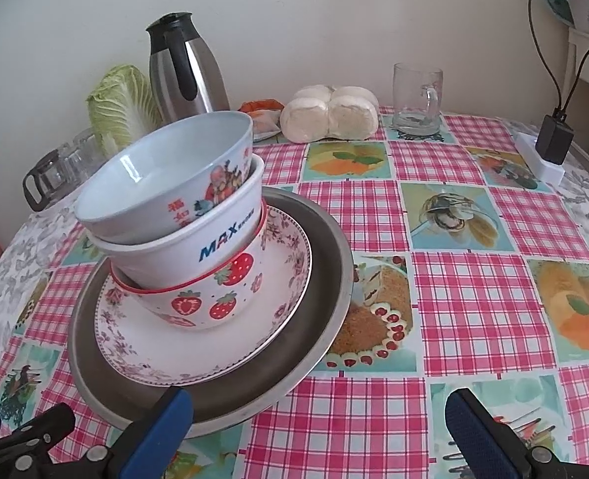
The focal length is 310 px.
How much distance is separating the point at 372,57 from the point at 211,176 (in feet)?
1.878

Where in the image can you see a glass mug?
(418, 99)

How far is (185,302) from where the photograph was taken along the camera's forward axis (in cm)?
16.1

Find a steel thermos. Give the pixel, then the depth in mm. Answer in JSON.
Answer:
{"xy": [188, 70], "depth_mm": 386}

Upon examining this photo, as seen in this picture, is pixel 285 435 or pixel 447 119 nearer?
pixel 285 435

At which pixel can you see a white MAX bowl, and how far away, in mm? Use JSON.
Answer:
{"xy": [193, 248], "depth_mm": 142}

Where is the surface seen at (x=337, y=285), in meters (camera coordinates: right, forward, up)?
(0.027, 0.186, -0.028)

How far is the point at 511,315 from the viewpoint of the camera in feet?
0.670

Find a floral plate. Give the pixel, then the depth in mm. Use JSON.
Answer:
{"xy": [163, 347], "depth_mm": 196}

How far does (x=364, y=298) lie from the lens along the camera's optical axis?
0.799 ft

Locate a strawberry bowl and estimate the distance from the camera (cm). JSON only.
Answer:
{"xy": [212, 305], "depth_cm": 17.2}

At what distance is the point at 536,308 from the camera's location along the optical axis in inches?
7.99

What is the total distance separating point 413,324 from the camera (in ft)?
0.714

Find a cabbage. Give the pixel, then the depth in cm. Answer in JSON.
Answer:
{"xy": [121, 104], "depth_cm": 46.8}

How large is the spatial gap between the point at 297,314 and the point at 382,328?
0.082 meters

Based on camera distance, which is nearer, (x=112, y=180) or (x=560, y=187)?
(x=112, y=180)

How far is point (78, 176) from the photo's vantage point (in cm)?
56.4

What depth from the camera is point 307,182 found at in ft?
1.260

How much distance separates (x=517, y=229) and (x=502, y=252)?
0.054m

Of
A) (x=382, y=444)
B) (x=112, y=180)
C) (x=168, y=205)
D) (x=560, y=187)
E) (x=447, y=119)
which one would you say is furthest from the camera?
(x=447, y=119)

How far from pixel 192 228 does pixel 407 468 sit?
0.613 ft

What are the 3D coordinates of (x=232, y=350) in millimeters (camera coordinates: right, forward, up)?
(-41, 183, -70)

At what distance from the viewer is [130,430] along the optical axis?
0.066 meters
